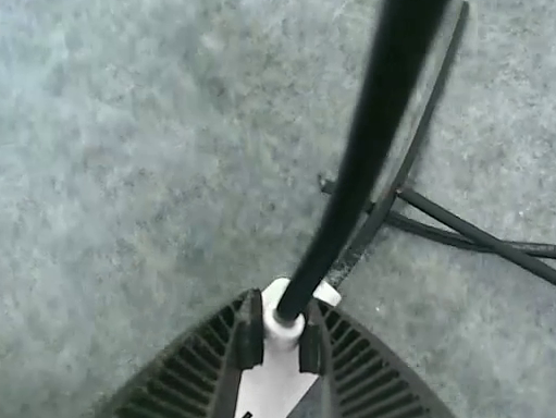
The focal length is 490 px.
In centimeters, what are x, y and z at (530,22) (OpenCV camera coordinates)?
(10.0, -7.4, 19.2)

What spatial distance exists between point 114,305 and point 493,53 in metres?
0.168

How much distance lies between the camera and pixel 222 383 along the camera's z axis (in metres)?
0.095

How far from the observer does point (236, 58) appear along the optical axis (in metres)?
0.195

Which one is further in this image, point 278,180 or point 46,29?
point 46,29

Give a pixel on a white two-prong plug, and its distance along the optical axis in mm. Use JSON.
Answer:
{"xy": [267, 407], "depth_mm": 139}

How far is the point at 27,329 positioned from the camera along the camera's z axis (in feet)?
0.554

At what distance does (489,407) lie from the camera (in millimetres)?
152

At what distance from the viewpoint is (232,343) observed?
106 millimetres

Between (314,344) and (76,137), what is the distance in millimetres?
126

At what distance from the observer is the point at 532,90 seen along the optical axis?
18.3cm

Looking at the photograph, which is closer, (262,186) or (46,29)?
(262,186)

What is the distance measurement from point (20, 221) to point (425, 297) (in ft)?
0.473

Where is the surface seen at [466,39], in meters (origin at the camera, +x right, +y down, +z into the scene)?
(0.074, -0.066, 0.191)

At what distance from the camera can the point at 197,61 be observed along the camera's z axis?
0.195 meters

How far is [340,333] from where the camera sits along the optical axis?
0.376ft

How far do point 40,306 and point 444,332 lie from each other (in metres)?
0.136
